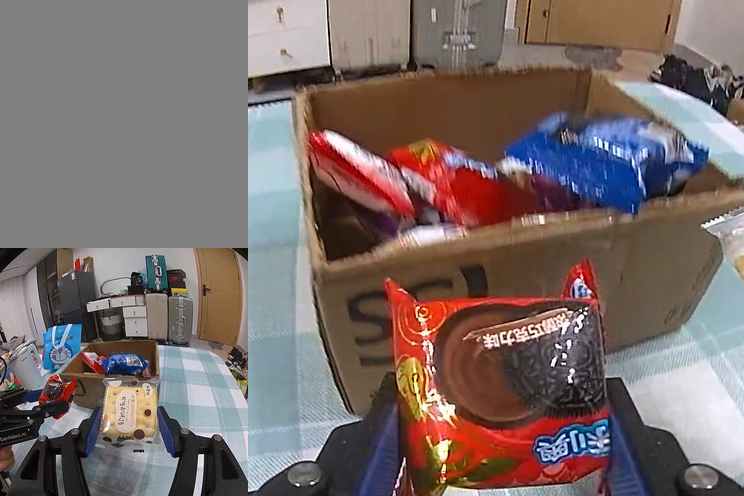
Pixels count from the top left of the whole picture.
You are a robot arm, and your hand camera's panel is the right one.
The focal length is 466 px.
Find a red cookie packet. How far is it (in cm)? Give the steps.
Position in the image: (498, 383)
Opposite edges: (399, 407), (607, 408)
Size in the image = sqrt((607 - 399)^2 + (408 - 407)^2) = 208 px
Actual size: about 5.0 cm
Depth = focal length * actual size / size in the image = 466 * 5.0 / 208 = 11.2 cm
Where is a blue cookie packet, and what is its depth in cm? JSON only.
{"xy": [600, 156], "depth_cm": 22.8}
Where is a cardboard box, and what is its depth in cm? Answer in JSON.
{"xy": [517, 276], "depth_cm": 22.0}
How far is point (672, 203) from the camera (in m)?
0.23
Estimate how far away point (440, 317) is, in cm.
11.3
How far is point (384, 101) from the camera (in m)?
0.33
